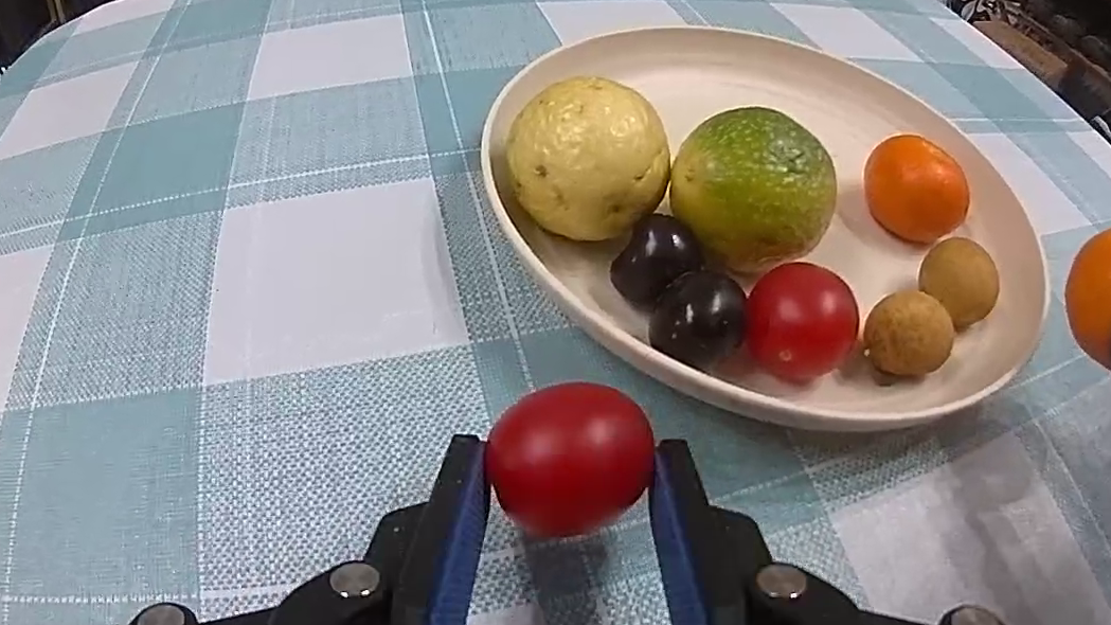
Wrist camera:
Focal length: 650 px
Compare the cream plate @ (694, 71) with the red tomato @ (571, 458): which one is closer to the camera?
the red tomato

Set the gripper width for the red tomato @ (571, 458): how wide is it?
approximately 0.030 m

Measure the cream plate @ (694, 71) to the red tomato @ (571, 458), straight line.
approximately 0.205 m

